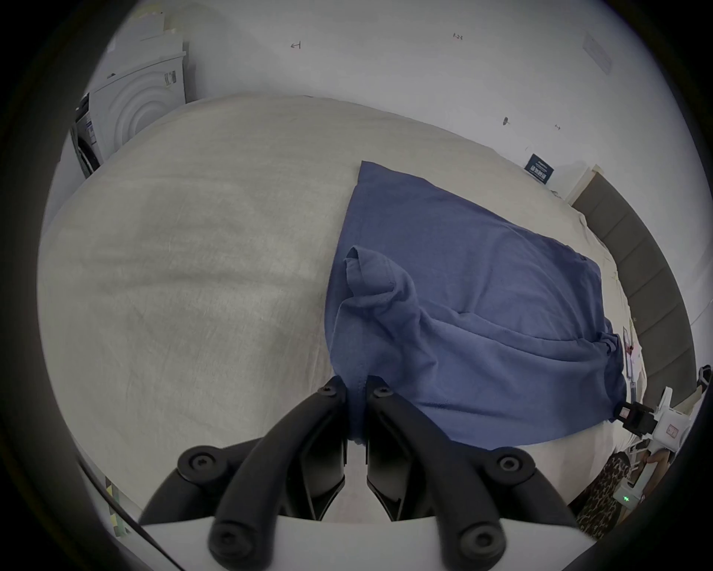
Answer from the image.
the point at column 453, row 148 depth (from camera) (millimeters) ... 490
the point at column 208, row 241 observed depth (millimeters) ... 175
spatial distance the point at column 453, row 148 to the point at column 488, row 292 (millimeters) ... 519
